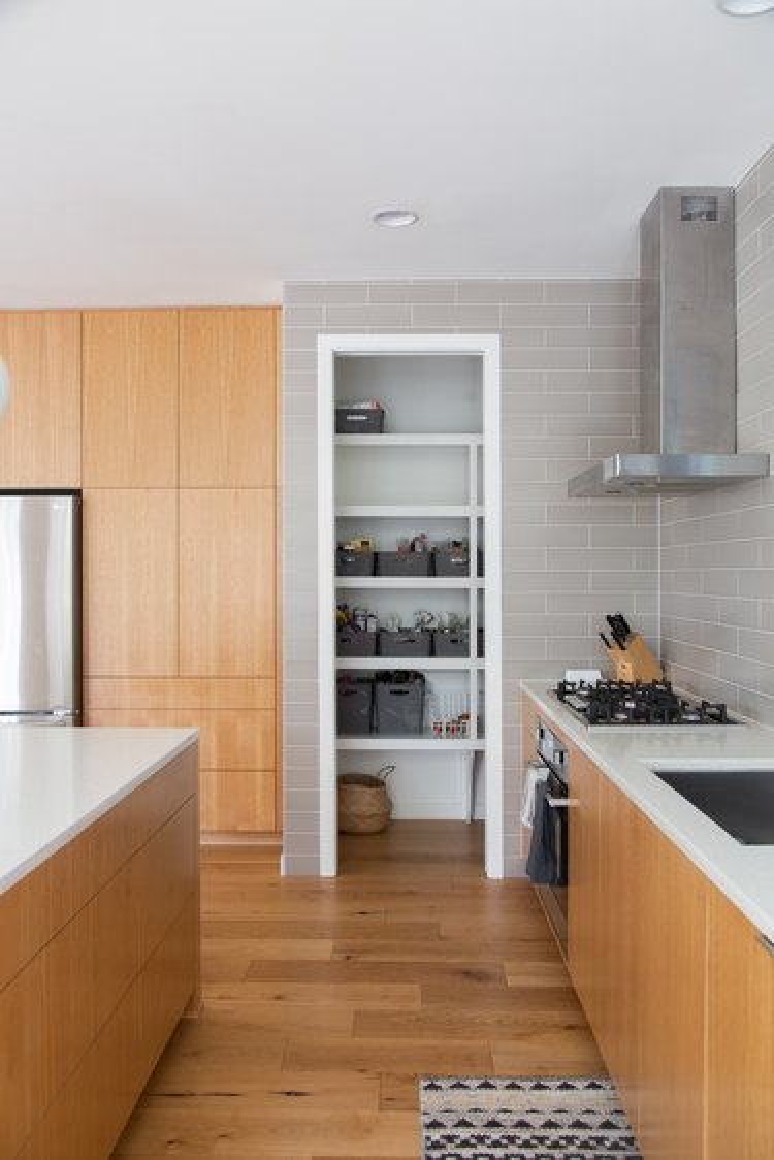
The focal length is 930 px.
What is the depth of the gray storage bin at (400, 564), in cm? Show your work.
Endpoints: (375, 564), (431, 564)
Actual span ≈ 27.0 cm
Span in pixels = 431 − 375 = 56 px
Distance = focal length × actual span ÷ span in pixels = 930 × 27.0 ÷ 56 = 448.4 cm
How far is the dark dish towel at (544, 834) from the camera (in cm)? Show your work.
Endpoints: (543, 781), (543, 885)
Actual span ≈ 34.0 cm
Span in pixels = 885 − 781 = 104 px
Distance = focal length × actual span ÷ span in pixels = 930 × 34.0 ÷ 104 = 304.0 cm
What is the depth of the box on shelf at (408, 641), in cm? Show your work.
Endpoints: (377, 642), (433, 643)
Actual span ≈ 26.2 cm
Span in pixels = √((433 − 377)² + (643 − 642)²) = 56 px
Distance = focal length × actual span ÷ span in pixels = 930 × 26.2 ÷ 56 = 435.1 cm
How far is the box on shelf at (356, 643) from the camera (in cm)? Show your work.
Endpoints: (336, 641), (376, 641)
Actual span ≈ 19.1 cm
Span in pixels = 376 − 336 = 40 px
Distance = focal length × actual span ÷ span in pixels = 930 × 19.1 ÷ 40 = 444.1 cm
